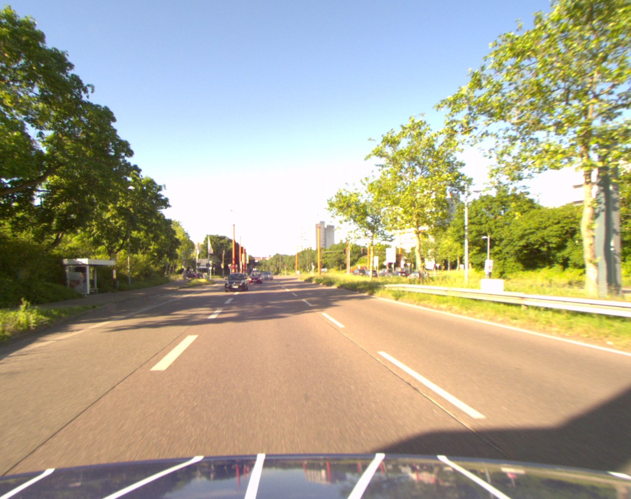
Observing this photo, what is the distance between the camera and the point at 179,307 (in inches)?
638

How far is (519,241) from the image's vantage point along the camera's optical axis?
4656cm

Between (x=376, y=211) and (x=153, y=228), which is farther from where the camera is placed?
(x=376, y=211)

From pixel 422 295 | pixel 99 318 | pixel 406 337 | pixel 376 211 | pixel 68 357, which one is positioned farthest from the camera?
pixel 376 211

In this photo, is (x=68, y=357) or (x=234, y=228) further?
(x=234, y=228)

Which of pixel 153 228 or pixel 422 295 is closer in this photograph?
pixel 422 295

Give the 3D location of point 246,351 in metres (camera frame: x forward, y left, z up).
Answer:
(7.08, 1.47, -2.14)

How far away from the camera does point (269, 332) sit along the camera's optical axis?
941 centimetres

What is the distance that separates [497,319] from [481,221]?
48.3m

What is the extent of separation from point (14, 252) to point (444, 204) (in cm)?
2461

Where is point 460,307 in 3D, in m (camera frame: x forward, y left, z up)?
(12.50, -4.66, -1.99)

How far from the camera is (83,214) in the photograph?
1524 centimetres

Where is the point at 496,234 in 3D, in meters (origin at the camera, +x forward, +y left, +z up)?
(52.61, -23.78, 1.74)

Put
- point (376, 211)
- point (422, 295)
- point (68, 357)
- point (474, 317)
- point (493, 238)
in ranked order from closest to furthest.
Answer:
point (68, 357)
point (474, 317)
point (422, 295)
point (376, 211)
point (493, 238)

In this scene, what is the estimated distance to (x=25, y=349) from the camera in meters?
7.36

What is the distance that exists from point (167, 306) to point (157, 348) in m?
10.4

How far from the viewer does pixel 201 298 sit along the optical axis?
21.4 m

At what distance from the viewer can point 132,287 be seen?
2895 cm

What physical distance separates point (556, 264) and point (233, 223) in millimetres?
46472

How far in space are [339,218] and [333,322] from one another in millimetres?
27426

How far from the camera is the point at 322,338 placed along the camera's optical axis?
339 inches

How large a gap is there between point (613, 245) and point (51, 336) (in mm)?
18418

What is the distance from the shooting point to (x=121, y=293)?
993 inches
